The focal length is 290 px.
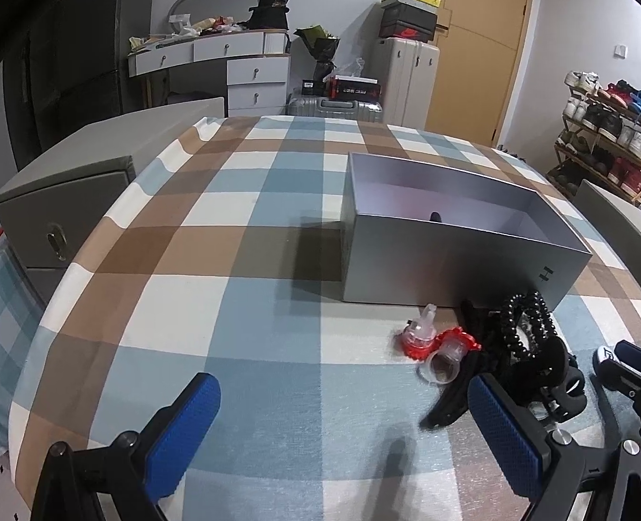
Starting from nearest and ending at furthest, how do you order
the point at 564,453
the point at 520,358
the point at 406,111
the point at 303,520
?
the point at 564,453
the point at 303,520
the point at 520,358
the point at 406,111

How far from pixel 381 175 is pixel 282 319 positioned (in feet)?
0.45

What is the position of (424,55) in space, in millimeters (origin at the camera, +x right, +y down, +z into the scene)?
(539, -1173, 1271)

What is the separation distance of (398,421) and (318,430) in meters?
0.04

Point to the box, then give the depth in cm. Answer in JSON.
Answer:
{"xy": [453, 254], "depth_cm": 15.5}

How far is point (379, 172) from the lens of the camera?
8.80 inches

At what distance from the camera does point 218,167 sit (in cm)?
34.2

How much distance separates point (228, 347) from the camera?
0.503ft

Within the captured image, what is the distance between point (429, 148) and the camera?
47.1cm

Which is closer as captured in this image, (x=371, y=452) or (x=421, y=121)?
(x=371, y=452)

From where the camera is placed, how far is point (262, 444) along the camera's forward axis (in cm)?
11.3

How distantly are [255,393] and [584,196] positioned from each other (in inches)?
26.82

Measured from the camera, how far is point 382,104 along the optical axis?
1486 mm

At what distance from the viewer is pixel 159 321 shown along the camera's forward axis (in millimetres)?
162

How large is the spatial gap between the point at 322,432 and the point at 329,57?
1987 mm

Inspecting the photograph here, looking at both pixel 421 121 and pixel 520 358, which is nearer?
pixel 520 358

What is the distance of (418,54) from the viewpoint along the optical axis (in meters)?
1.27

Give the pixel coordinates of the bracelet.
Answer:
[529,321]

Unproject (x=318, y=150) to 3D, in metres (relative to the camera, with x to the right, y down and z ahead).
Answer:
(-0.005, -0.157, 0.397)
